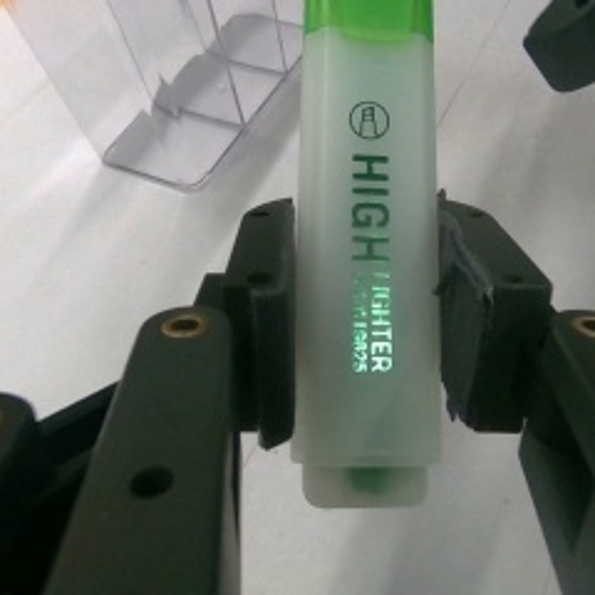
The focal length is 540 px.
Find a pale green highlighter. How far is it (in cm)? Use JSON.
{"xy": [365, 204], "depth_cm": 8.2}
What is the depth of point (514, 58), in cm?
25.9
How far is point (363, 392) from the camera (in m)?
0.08
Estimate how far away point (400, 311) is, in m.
0.08
